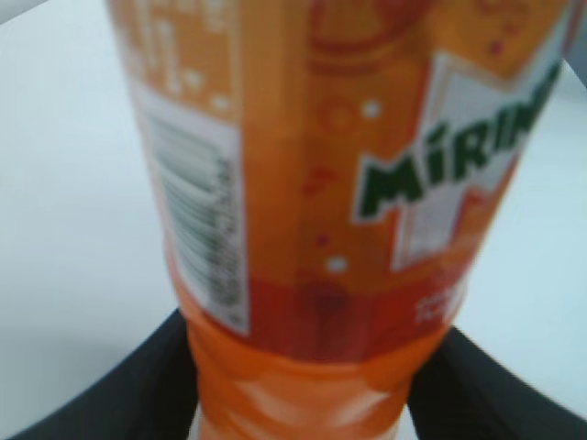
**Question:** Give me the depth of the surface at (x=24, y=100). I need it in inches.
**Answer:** 10.7in.

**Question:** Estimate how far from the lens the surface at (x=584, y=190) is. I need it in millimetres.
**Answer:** 217mm.

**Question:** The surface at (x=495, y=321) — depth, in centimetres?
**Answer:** 16.6cm.

